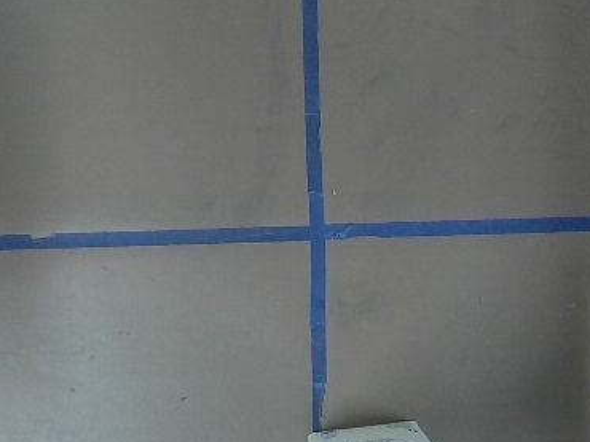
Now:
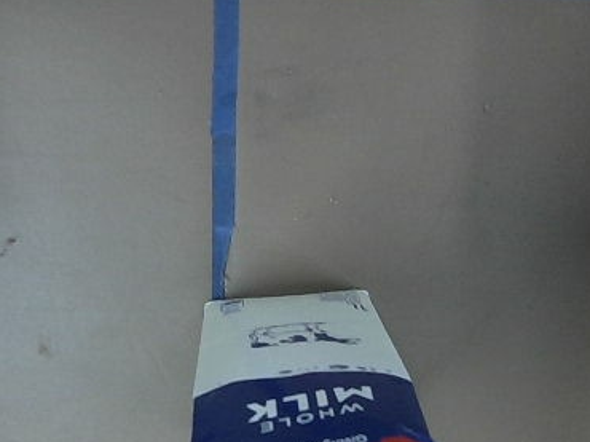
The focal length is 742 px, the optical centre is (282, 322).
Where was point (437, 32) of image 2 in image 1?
[447, 258]
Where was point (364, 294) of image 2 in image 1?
[414, 423]
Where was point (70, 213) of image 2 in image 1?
[221, 379]
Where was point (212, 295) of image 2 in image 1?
[313, 429]
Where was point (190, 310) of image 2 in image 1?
[299, 440]
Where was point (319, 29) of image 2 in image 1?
[375, 261]
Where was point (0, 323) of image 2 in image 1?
out of view
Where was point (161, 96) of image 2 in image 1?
[279, 304]
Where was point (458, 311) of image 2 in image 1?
[478, 433]
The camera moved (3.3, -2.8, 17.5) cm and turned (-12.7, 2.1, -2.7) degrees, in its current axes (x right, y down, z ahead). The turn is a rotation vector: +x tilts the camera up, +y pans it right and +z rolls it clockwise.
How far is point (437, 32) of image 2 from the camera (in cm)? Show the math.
Same point in image 1: (447, 258)
Lens distortion: small
Corrected for the turn = (447, 258) rotated by (12.7, -2.1, 2.7) degrees = (432, 95)
Disparity in y = 95 − 32 = 63 px
Pixels from centre = 95 − 322 = -227 px
Depth = (focal length × move down − pixels from centre × move ahead) ÷ disparity = (742 × (-2.8) − (-227) × 17.5) ÷ 63 = (-2077.6 − (-3972.5)) ÷ 63 = 1894.9 ÷ 63 = 30.1 cm
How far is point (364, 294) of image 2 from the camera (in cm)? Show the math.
Same point in image 1: (414, 423)
Lens distortion: small
Corrected for the turn = (414, 423) rotated by (12.7, -2.1, 2.7) degrees = (384, 263)
Disparity in y = 263 − 294 = -31 px
Pixels from centre = 263 − 322 = -59 px
Depth = (focal length × move down − pixels from centre × move ahead) ÷ disparity = (742 × (-2.8) − (-59) × 17.5) ÷ (-31) = (-2077.6 − (-1032.5)) ÷ (-31) = -1045.1 ÷ (-31) = 33.7 cm
